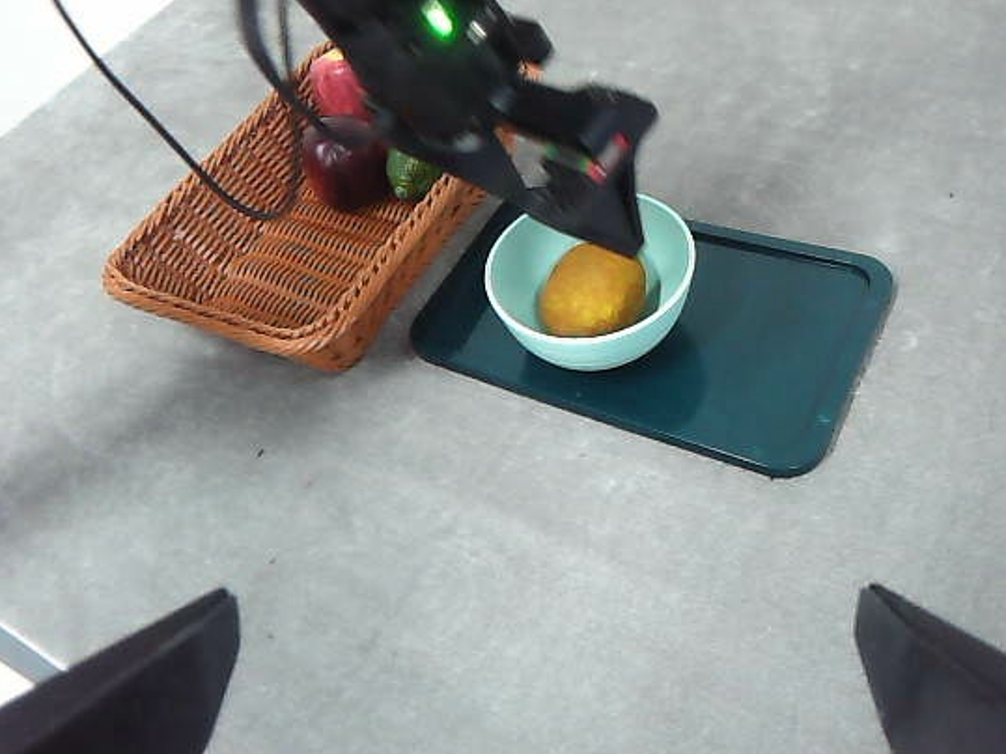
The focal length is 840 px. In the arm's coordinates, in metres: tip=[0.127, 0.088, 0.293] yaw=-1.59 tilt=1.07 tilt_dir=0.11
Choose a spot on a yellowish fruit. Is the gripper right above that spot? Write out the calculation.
Yellowish fruit: at (594, 292)
Going straight down, the gripper lands: below the picture
Offset right in the picture ≈ -0.021 m
Offset up in the picture ≈ 0.292 m
Picture right, in the arm's axes = (cos(yaw), sin(yaw)) = (cos(-1.59), sin(-1.59)) = (-0.019, -1.000)
Picture up, in the arm's axes = (-sin(yaw), cos(yaw)) = (1.000, -0.019)
Move = offset right × picture right + offset up × picture up = -0.021 × (-0.019, -1.000) + 0.292 × (1.000, -0.019) = (0.292, 0.015) m
New position = tip + move = (0.127, 0.088) + (0.292, 0.015) = (0.419, 0.103) m
Distance to move = √(0.292² + 0.015²) = 0.292 m
Lined up (within 0.02 m)? 0.292 ≥ 0.02, so no
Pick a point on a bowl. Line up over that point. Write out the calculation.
Bowl: at (516, 284)
Going straight down, the gripper lands: below the picture
Offset right in the picture ≈ -0.067 m
Offset up in the picture ≈ 0.313 m
Picture right, in the arm's axes = (cos(yaw), sin(yaw)) = (cos(-1.59), sin(-1.59)) = (-0.019, -1.000)
Picture up, in the arm's axes = (-sin(yaw), cos(yaw)) = (1.000, -0.019)
Move = offset right × picture right + offset up × picture up = -0.067 × (-0.019, -1.000) + 0.313 × (1.000, -0.019) = (0.314, 0.061) m
New position = tip + move = (0.127, 0.088) + (0.314, 0.061) = (0.441, 0.149) m
Distance to move = √(0.314² + 0.061²) = 0.320 m
Lined up already (within 0.02 m)? 0.320 ≥ 0.02, so no
